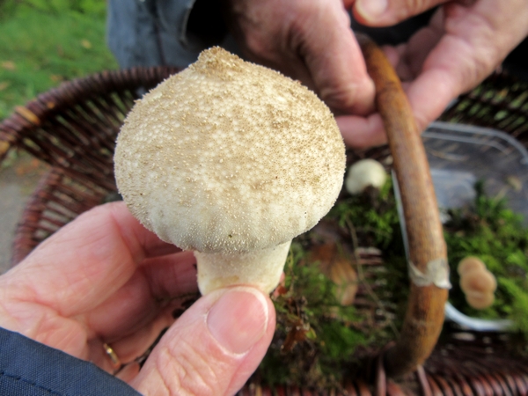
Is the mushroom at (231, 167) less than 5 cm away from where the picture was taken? nope
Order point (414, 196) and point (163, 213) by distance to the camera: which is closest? point (163, 213)
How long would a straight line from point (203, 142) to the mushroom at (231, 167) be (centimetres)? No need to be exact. 1
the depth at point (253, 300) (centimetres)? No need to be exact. 17
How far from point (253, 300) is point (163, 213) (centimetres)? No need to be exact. 6
